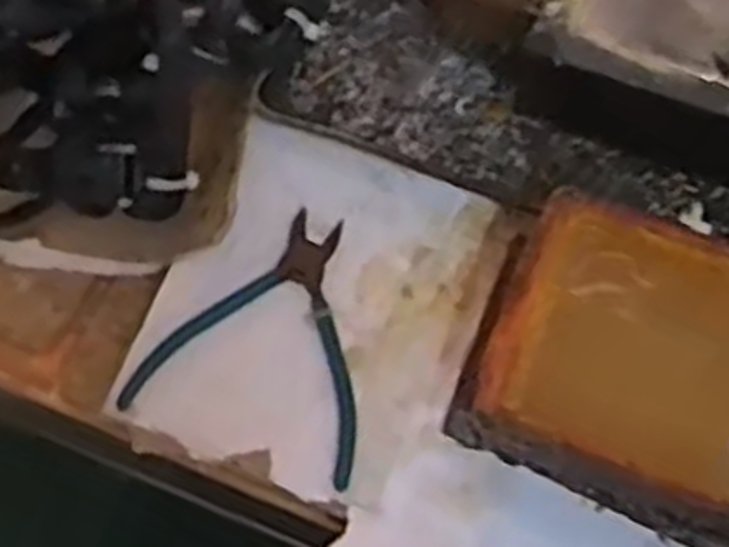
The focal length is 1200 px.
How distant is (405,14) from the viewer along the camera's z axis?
73.4 centimetres

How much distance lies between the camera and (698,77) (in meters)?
0.61

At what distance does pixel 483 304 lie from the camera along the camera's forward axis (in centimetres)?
65.9

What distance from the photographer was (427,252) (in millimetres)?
677

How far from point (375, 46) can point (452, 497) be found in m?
0.28

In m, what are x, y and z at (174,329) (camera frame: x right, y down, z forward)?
(-0.103, 0.029, 0.660)

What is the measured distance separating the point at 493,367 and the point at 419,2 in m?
0.27

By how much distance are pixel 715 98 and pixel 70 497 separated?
1015 millimetres

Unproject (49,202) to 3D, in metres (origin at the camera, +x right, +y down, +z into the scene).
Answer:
(-0.183, -0.042, 0.707)

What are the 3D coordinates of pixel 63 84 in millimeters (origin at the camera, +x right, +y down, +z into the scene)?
(-172, -109, 691)

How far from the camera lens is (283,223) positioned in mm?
677

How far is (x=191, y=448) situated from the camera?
642mm

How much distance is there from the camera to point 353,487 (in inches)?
24.79

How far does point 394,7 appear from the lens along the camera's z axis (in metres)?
0.74

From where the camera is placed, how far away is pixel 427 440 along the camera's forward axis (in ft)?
2.08

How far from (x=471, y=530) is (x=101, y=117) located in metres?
0.32
